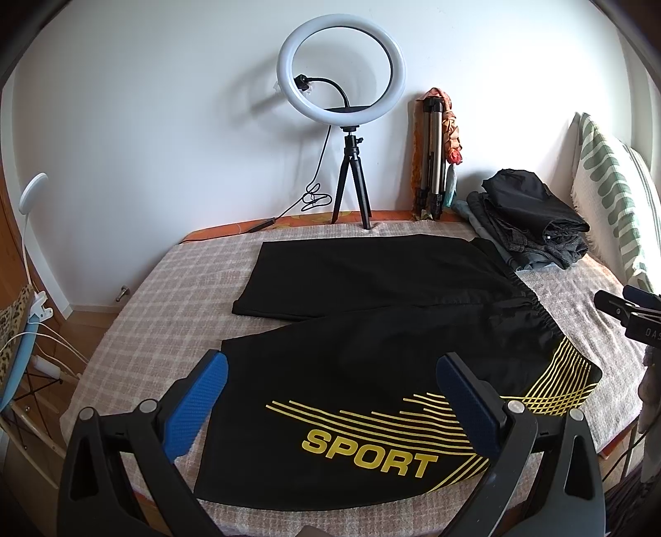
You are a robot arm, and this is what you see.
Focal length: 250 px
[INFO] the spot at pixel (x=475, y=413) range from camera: 66 millimetres.
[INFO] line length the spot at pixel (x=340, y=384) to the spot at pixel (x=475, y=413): 193 millimetres.
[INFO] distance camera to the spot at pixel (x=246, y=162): 560 millimetres.
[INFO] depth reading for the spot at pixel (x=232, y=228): 632 millimetres.
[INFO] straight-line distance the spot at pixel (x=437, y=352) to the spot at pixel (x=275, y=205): 529 millimetres.
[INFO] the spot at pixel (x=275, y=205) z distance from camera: 631 millimetres.
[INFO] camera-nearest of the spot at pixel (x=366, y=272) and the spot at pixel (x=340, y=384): The spot at pixel (x=340, y=384).
